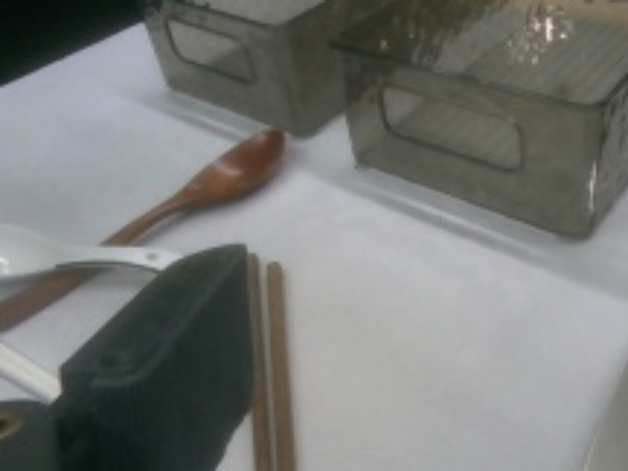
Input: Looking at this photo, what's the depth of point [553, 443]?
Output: Depth: 22 centimetres.
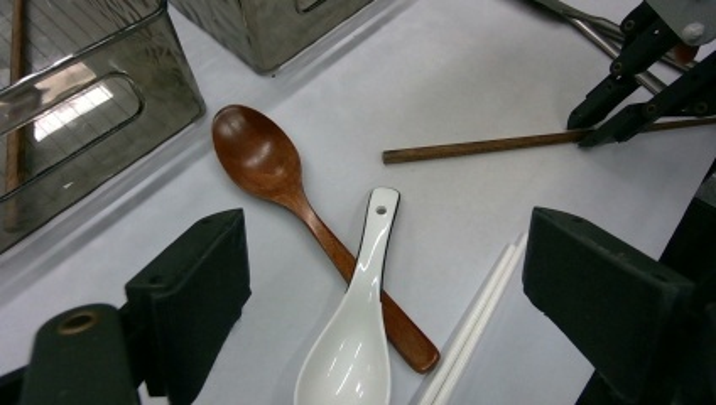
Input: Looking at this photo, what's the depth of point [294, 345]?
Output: Depth: 18 centimetres.
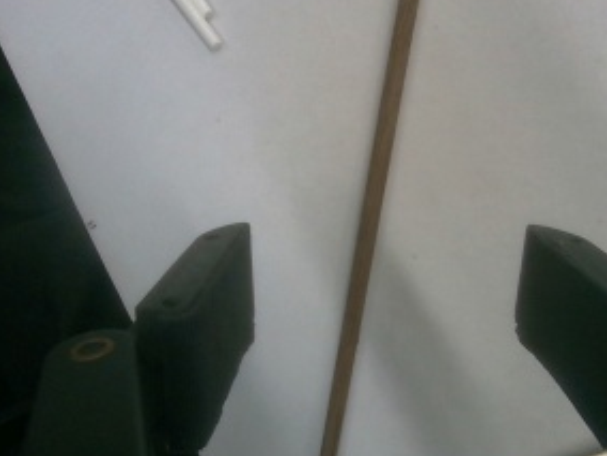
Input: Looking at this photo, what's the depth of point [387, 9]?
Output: Depth: 17 centimetres.
